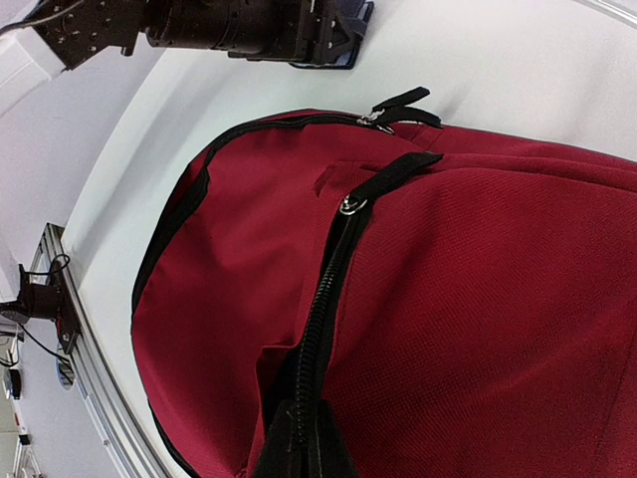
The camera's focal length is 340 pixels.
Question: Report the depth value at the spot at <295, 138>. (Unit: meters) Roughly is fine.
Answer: The depth is 0.24 meters.

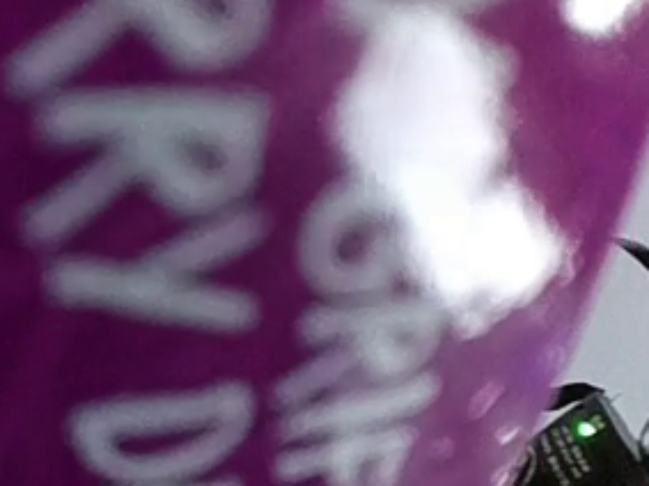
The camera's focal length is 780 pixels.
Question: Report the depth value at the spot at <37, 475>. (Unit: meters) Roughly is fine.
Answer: The depth is 0.04 meters.

